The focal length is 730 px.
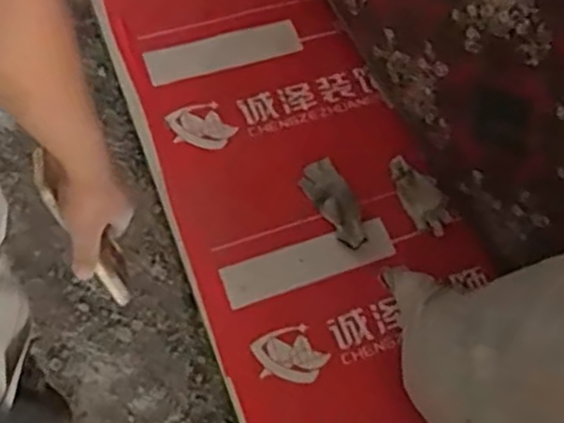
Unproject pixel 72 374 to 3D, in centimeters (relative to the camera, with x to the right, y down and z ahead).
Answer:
(-38.3, 29.8, 133.1)

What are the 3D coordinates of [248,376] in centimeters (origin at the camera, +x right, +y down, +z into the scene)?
(-6.2, 30.1, 133.9)

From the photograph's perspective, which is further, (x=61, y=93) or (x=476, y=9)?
(x=476, y=9)

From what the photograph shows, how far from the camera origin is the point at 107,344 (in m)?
1.36

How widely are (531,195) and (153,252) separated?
70.4 cm

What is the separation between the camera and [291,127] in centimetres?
151.2

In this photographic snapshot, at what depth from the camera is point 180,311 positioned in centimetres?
138.3

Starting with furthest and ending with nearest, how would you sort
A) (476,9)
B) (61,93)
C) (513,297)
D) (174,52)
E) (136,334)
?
(174,52) → (136,334) → (476,9) → (513,297) → (61,93)

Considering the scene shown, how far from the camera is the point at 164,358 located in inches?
53.40

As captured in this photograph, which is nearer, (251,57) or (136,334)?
(136,334)

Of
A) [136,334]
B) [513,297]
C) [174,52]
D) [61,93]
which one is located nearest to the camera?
[61,93]

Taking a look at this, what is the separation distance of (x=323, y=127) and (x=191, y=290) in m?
0.43

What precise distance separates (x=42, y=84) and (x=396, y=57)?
1072 millimetres

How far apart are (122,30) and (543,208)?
893 millimetres

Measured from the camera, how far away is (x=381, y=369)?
134.7 cm

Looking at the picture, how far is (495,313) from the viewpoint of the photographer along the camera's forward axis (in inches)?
43.92

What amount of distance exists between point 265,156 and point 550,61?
1.876 ft

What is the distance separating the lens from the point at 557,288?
3.485 feet

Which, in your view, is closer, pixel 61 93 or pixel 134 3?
pixel 61 93

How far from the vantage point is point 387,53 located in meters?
1.47

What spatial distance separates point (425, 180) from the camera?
147.4 centimetres

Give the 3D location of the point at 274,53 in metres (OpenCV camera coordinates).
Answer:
(-0.016, -0.336, 1.565)

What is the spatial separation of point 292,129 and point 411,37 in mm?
297
